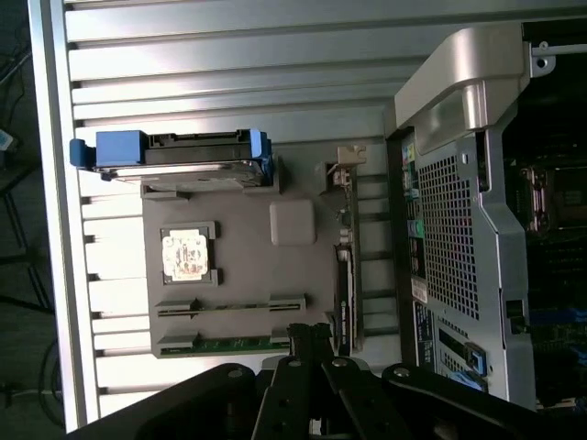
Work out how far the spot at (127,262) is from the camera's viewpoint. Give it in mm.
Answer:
372 mm
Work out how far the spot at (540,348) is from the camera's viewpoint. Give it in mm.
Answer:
359 mm
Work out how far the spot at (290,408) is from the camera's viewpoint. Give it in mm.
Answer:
82 mm
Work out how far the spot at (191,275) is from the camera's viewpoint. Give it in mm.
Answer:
350 mm
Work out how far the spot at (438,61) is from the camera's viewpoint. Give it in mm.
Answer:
225 mm
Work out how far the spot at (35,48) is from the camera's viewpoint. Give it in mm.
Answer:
372 mm
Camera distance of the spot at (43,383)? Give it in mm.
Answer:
1216 mm
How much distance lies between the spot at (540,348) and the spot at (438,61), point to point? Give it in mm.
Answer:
308 mm
